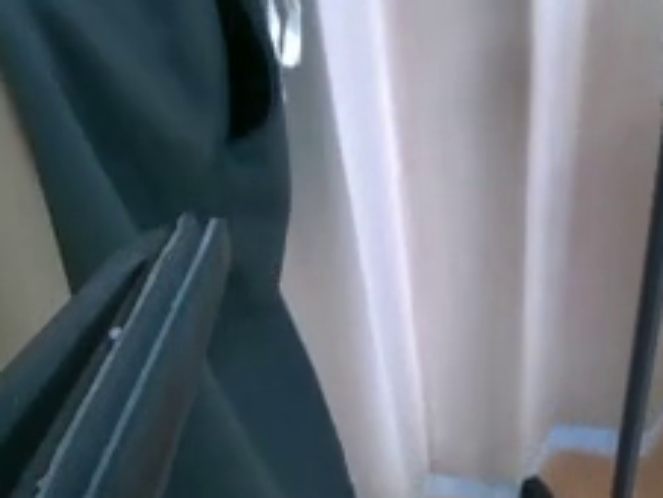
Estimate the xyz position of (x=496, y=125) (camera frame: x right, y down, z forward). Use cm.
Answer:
(16.1, -11.9, 92.8)

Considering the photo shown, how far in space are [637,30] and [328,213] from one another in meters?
0.363

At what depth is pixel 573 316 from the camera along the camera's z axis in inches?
47.68

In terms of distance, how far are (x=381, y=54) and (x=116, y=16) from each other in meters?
0.512

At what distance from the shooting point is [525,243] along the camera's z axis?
1.010 metres

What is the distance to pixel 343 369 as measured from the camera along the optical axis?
105.5 centimetres

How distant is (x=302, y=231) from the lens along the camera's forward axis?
0.933 m

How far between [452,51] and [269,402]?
43.3cm

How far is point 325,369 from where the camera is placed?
1058 millimetres

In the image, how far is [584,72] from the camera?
97.7cm

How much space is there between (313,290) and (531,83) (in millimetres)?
297

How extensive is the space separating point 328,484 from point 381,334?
0.411 metres

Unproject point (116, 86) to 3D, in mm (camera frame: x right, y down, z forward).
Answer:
(-78, -60, 380)

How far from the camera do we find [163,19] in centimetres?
40.1

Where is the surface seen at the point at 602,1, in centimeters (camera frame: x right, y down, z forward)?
(26.8, -24.5, 93.4)

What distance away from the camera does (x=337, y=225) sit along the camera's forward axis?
0.917 meters

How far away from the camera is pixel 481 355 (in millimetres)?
1145
